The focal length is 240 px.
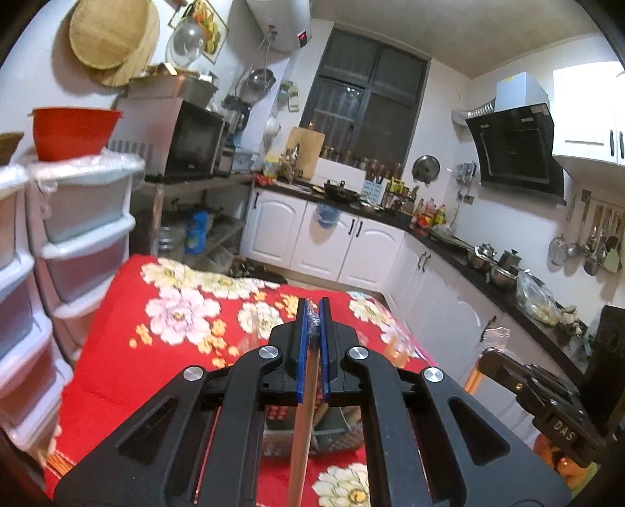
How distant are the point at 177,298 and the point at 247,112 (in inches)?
42.99

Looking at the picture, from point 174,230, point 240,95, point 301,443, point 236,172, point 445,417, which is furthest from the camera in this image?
point 240,95

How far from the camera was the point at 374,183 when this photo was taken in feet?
7.40

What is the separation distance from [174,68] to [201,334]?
80.7 cm

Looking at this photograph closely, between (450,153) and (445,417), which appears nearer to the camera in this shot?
(445,417)

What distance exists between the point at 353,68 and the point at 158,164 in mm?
2383

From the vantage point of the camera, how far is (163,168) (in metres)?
0.61

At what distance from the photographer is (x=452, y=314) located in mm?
1039

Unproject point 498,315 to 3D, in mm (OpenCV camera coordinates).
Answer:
(750, 268, 729)

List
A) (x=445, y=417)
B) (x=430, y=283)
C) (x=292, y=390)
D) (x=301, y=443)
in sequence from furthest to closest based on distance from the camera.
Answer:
(x=430, y=283) > (x=301, y=443) > (x=292, y=390) > (x=445, y=417)

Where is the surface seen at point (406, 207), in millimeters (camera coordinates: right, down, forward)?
(915, -405, 2193)

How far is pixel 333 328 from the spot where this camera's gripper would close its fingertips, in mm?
37

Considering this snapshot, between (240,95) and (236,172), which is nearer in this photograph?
(236,172)

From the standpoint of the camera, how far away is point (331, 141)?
7.515ft

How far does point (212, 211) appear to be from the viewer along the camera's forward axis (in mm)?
1232

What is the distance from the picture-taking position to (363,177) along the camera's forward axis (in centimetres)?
224.9

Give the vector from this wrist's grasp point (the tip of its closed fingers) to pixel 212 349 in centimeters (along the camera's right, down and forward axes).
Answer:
(-18.7, 15.5, 26.7)

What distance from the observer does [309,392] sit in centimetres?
10.2

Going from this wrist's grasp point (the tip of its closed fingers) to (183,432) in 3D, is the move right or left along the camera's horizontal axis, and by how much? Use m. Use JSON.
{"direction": "left", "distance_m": 0.033}

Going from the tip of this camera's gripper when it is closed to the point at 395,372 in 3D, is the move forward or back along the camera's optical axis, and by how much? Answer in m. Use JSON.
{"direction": "back", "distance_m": 0.063}

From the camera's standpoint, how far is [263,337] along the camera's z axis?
0.47 meters

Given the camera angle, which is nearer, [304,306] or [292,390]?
[292,390]

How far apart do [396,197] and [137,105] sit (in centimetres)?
217.7

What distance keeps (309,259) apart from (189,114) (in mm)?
1470

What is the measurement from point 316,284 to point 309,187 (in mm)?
877

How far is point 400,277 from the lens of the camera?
1.77 metres

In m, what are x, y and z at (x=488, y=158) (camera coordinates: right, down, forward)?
(1.362, -0.702, 1.394)
